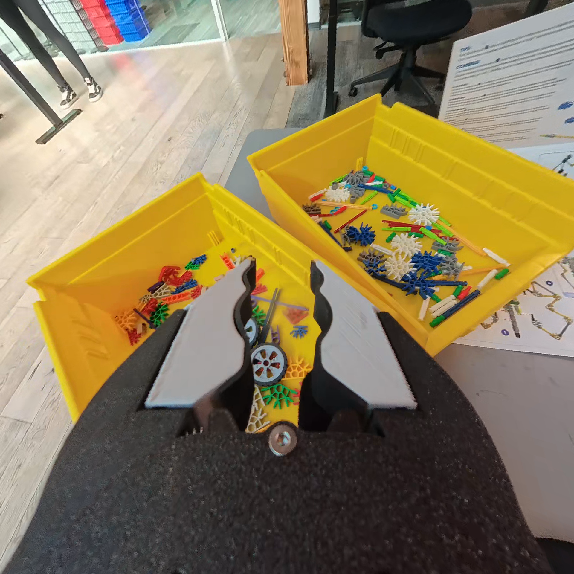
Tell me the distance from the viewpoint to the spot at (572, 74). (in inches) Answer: 10.0 in.
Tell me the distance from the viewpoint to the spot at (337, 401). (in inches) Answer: 2.8 in.
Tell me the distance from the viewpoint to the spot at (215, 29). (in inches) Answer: 123.1 in.
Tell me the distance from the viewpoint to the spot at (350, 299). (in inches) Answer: 4.0 in.
